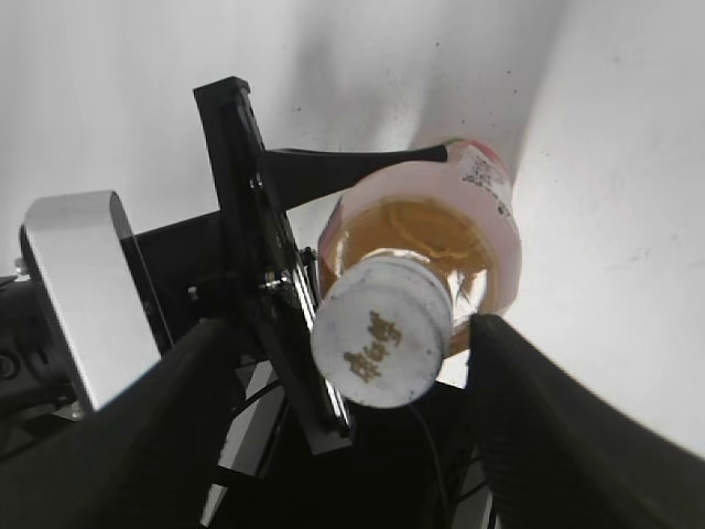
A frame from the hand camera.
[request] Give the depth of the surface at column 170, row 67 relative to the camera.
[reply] About 34.7 cm
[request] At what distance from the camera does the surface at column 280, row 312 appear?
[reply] About 20.6 cm
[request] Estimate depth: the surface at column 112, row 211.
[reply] About 14.4 cm
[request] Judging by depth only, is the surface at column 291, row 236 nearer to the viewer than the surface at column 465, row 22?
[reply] Yes
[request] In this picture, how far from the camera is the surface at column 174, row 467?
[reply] About 8.6 cm
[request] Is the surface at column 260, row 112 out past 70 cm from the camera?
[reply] No
